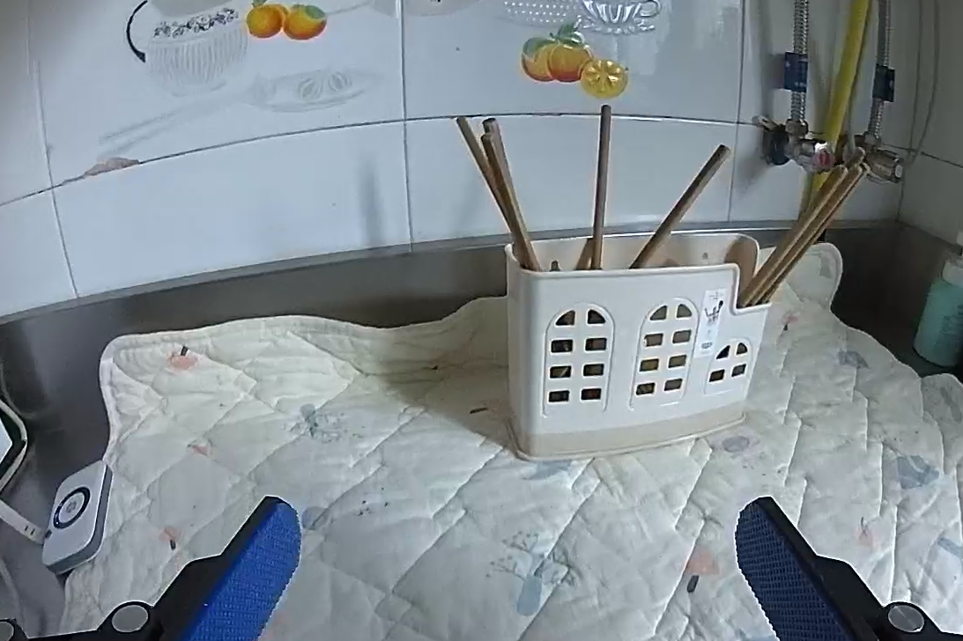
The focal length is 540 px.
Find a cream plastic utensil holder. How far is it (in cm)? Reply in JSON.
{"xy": [618, 357], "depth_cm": 35.1}
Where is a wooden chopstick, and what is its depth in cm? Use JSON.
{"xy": [603, 146], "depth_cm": 35.9}
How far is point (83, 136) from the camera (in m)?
0.320
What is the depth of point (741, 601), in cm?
26.5
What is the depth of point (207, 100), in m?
0.349
